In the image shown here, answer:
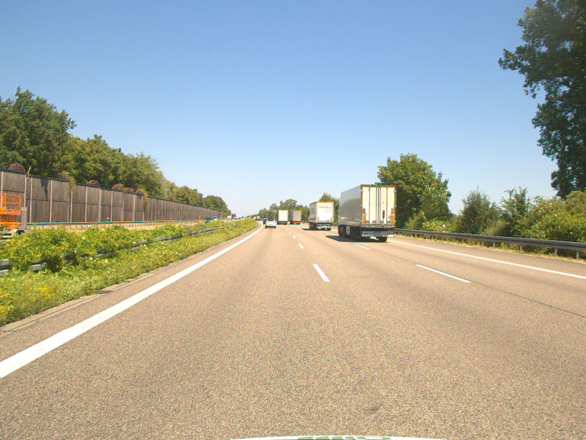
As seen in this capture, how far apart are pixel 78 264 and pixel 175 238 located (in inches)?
546

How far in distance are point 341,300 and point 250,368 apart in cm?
536

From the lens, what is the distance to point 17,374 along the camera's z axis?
231 inches

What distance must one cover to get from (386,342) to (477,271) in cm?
1153

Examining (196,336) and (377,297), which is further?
(377,297)

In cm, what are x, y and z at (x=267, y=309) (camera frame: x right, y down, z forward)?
(-44, 145, 1006)

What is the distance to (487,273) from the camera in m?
17.2

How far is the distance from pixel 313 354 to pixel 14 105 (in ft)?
213

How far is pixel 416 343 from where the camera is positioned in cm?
744

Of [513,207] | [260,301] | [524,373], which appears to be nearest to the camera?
[524,373]

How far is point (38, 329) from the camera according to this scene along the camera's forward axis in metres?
8.14

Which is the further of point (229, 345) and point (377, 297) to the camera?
point (377, 297)

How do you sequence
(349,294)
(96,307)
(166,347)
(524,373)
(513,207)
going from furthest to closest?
(513,207), (349,294), (96,307), (166,347), (524,373)

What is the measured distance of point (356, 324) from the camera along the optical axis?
8636mm

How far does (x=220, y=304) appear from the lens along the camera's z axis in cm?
1067

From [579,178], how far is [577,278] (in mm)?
45007

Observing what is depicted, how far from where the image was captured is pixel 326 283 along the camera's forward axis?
14321mm

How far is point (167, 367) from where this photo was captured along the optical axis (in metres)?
6.13

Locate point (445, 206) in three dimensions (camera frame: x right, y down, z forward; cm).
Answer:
(1605, -132, 6186)

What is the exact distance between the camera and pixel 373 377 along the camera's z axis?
5.84 m

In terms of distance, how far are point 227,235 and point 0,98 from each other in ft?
113

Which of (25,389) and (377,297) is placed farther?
(377,297)

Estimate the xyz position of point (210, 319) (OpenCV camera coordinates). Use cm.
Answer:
(-126, 145, 907)
